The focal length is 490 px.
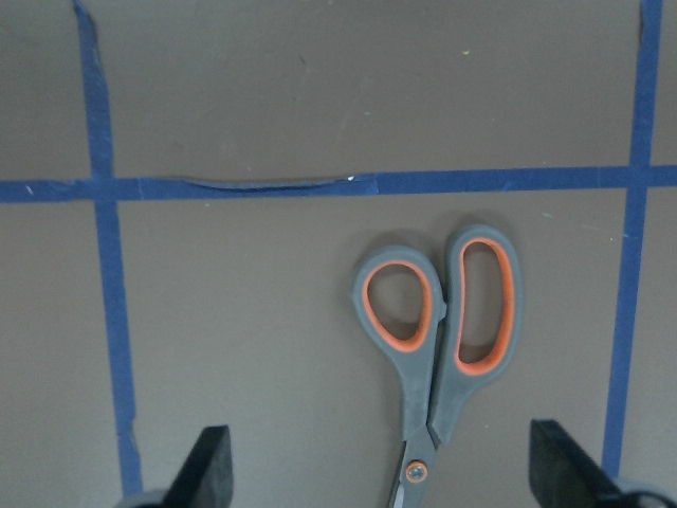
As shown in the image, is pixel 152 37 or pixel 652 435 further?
pixel 652 435

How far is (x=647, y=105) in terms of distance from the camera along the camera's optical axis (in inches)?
8.64

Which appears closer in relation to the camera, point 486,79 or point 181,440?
point 486,79

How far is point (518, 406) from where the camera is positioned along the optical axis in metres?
0.242

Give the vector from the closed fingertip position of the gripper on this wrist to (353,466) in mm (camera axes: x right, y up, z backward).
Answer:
(-5, -46, -81)

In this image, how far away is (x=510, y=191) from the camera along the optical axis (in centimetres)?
22.3

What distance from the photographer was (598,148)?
8.72 inches

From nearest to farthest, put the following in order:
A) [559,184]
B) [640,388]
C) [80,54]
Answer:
[80,54], [559,184], [640,388]

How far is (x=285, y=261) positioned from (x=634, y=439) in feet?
0.651

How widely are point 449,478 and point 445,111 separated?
7.01 inches

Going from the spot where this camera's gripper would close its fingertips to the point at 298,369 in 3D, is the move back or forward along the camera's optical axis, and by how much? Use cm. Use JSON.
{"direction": "forward", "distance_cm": 7.1}

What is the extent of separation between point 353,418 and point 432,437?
3.9 centimetres

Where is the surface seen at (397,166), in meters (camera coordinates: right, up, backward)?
(0.025, 0.040, -0.218)

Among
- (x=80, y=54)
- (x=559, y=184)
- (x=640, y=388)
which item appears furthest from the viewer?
(x=640, y=388)

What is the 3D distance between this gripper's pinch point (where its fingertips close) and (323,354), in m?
0.074

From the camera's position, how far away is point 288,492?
242 millimetres

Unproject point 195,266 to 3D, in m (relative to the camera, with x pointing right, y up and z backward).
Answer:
(-0.065, -0.005, -0.220)

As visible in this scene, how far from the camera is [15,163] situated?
0.208 metres

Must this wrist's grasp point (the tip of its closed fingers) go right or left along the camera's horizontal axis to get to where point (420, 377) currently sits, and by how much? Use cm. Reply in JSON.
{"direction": "right", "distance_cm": 2.6}

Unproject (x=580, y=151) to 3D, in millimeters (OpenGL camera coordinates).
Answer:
(109, 47, -221)

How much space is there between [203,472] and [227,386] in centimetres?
11.4

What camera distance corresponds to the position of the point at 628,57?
0.706 ft

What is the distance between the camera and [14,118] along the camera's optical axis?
0.671 feet

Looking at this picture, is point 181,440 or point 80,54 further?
point 181,440

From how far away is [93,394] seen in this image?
22.7 cm

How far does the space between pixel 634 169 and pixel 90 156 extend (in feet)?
0.793
